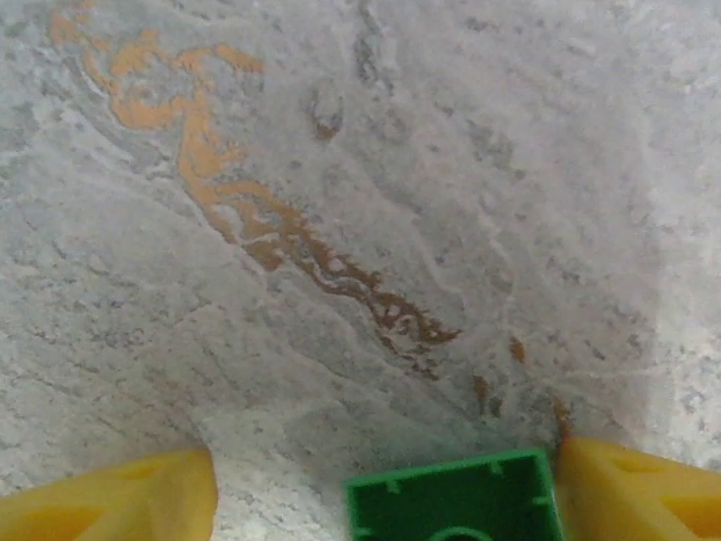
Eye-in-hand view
Input: Depth of the hollow-bottomed green brick at pixel <461, 534> from the viewer? (in mm)
Output: roughly 83 mm
Input: Checking: how far is the spot at pixel <655, 311> from my camera right now? (in mm)
Output: roughly 83 mm
Input: The spot at pixel <221, 132> is how far from the camera? (in mm)
Output: roughly 74 mm
Input: The spot at pixel <427, 182> closer than 50 mm to the lens? Answer yes or no.
Output: no
Input: Is the gap between the camera and the spot at pixel <408, 537> smaller than 40 mm? Answer yes or no.
Output: no
Input: what is distance between the spot at pixel <427, 182> and the hollow-bottomed green brick at pixel <461, 534>
(in mm)
Output: roughly 55 mm
Input: is the camera less than 200 mm away from the spot at pixel <171, 178>
Answer yes or no.
Output: yes
Input: Estimate depth: the spot at pixel <122, 35>. (in mm)
Output: roughly 70 mm
